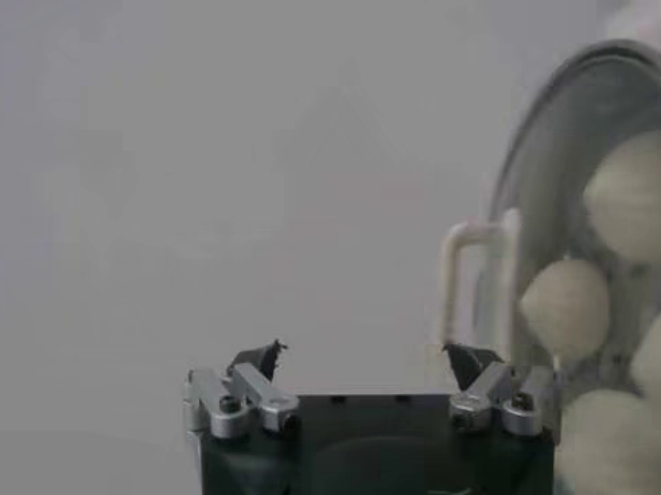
Query: What distance is the spot at <272, 53> from the camera at?
[a] 22.3 inches
[b] 13.0 inches
Result: a
Query: What distance is the spot at <427, 206> from the camera at?
[a] 35.0 inches
[b] 9.3 inches
[c] 22.5 inches
[d] 14.5 inches
Result: c
Query: What distance is the spot at <111, 308> from the camera at?
[a] 22.1 inches
[b] 32.4 inches
[c] 47.6 inches
Result: a
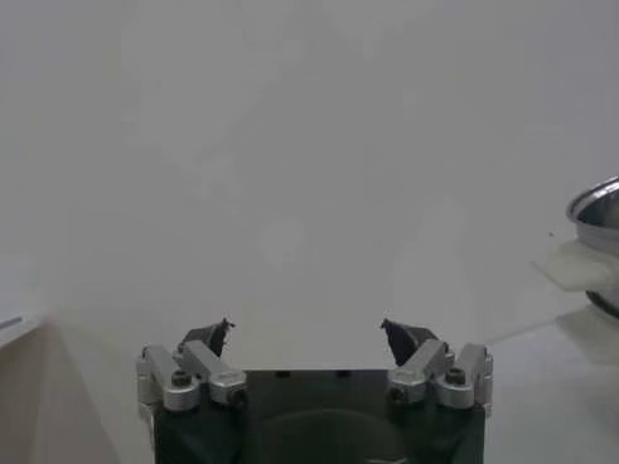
Query: What distance is the spot at <309, 286> from the camera at?
[a] 24.1 inches
[b] 12.8 inches
Result: a
Query: What distance is the spot at <405, 216> from the camera at?
[a] 4.0 inches
[b] 13.1 inches
[c] 7.2 inches
[d] 23.6 inches
Result: d
Query: What distance is the spot at <173, 207> from the camera at?
[a] 43.1 inches
[b] 22.7 inches
[c] 156.1 inches
[d] 82.1 inches
Result: b
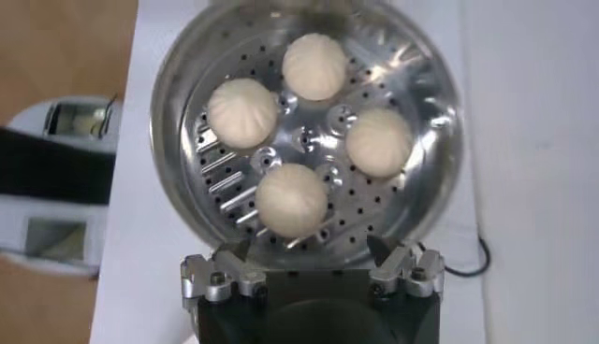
Query: What distance is the spot at <269, 255> from the camera at?
[a] 8.1 inches
[b] 12.9 inches
[c] 5.1 inches
Result: b
Query: What distance is the spot at <97, 90> from the camera at?
[a] 49.6 inches
[b] 229.9 inches
[c] 137.9 inches
[d] 82.7 inches
Result: a
Query: What distance is the spot at <482, 109> from the camera at?
[a] 37.5 inches
[b] 12.7 inches
[c] 7.4 inches
[d] 21.9 inches
Result: d
